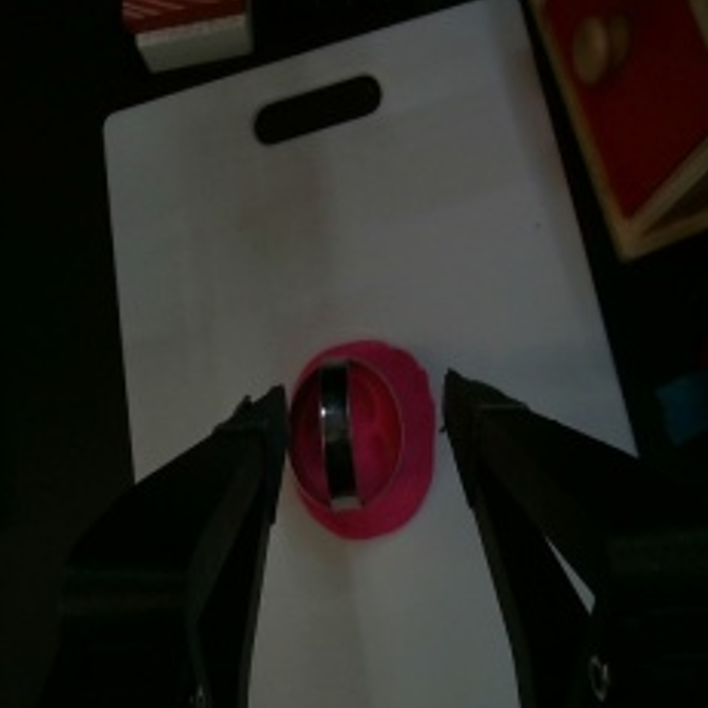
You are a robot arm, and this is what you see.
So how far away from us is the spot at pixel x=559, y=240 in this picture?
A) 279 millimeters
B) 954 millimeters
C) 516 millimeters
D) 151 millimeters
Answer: A) 279 millimeters
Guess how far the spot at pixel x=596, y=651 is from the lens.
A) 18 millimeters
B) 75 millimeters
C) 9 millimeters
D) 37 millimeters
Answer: B) 75 millimeters
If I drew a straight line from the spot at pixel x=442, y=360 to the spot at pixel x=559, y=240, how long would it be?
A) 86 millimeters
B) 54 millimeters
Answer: A) 86 millimeters
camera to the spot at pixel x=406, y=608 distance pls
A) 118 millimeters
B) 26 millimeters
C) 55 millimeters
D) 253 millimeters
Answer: D) 253 millimeters
